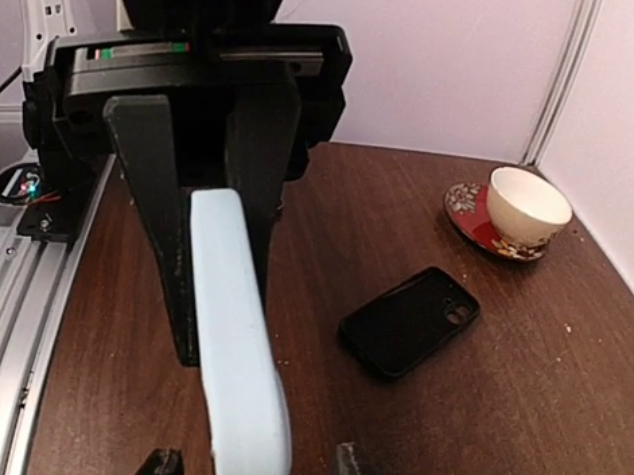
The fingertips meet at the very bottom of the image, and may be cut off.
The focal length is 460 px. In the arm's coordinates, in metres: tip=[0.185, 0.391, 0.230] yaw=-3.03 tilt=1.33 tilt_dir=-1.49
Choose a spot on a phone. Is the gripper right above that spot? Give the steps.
Phone: at (407, 323)
Going straight down, the gripper lands at: (257, 471)
Error right in the picture ~ 0.166 m
Error up in the picture ~ 0.227 m
Picture right, in the arm's axes = (cos(yaw), sin(yaw)) = (cos(-3.03), sin(-3.03)) = (-0.994, -0.111)
Picture up, in the arm's axes = (-sin(yaw), cos(yaw)) = (0.111, -0.994)
Move = error right * picture right + error up * picture up = 0.166 * (-0.994, -0.111) + 0.227 * (0.111, -0.994) = (-0.140, -0.244) m
Target = tip + move = (0.185, 0.391) + (-0.140, -0.244) = (0.045, 0.147) m
Distance to move = sqrt((-0.140)**2 + (-0.244)**2) = 0.281 m
Lined up (within 0.02 m)? 0.281 >= 0.02, so no
